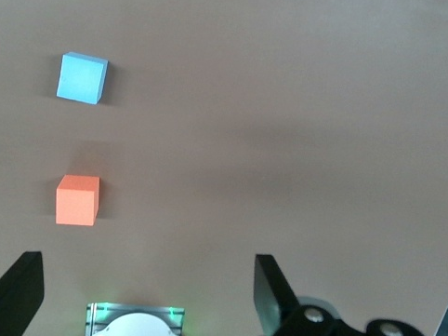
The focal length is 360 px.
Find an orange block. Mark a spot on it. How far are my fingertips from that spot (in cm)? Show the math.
Where the fingertips would meet: at (152, 261), depth ≈ 16.4 cm
Orange block: at (77, 192), depth ≈ 58.0 cm
Ahead = object depth − fingertip depth = 58.0 − 16.4 = 41.6 cm
Right of the fingertips ≈ -14.8 cm
Down from the fingertips ≈ 3.9 cm
Total distance = √(ahead² + right² + down²) = √(41.6² + (-14.8)² + 3.9²) = 44.3 cm
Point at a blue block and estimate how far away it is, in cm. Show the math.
Position in the image: (82, 71)
Edges: (77, 100), (86, 55)
Apparent size = √((86 − 77)² + (100 − 55)²) = 46 px
Physical size ≈ 6.7 cm
Depth = focal length × physical size / apparent size = 360 × 6.7 / 46 = 52.4 cm
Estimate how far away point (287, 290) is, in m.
0.117
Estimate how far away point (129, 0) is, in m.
0.557
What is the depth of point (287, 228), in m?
0.693
